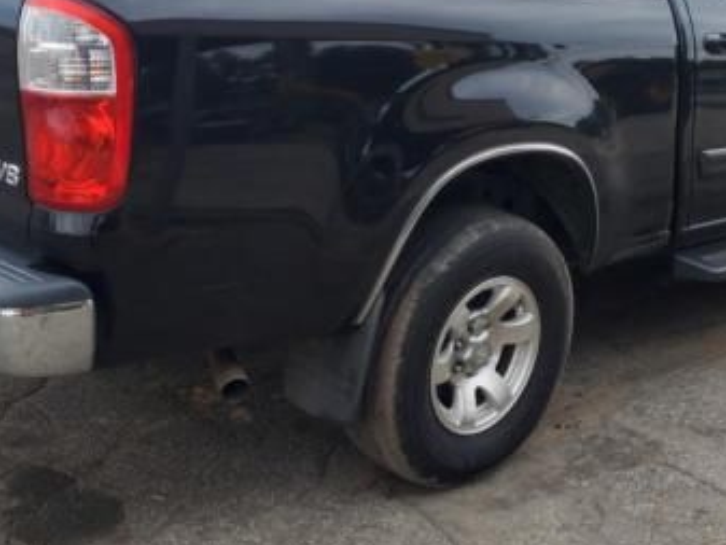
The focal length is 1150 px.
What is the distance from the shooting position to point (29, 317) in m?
2.38

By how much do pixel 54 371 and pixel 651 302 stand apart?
10.2 feet

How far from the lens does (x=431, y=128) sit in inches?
112

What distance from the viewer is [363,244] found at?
9.11 feet

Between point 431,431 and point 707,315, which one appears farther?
point 707,315

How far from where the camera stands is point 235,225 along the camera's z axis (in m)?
2.55

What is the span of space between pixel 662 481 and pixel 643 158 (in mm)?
977

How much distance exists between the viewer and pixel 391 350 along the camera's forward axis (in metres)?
2.96

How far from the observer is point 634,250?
371 cm

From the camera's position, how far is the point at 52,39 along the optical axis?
2.32 m

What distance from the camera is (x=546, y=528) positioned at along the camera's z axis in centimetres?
308

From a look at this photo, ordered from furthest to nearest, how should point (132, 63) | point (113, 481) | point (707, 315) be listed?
point (707, 315) > point (113, 481) > point (132, 63)

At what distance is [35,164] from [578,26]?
64.0 inches

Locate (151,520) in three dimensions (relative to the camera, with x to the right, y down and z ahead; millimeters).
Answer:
(-545, 639, 3082)

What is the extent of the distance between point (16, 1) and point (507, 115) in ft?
4.21

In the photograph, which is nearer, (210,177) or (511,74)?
(210,177)

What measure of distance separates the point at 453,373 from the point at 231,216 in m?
0.95

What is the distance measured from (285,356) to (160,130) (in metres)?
0.92

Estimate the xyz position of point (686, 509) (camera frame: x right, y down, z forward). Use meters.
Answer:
(0.89, 0.65, 3.19)

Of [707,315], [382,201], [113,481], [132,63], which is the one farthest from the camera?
[707,315]

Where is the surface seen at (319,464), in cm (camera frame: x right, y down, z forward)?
(-12, 55, 341)

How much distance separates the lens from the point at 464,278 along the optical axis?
3.02 metres

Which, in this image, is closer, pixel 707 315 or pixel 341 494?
pixel 341 494
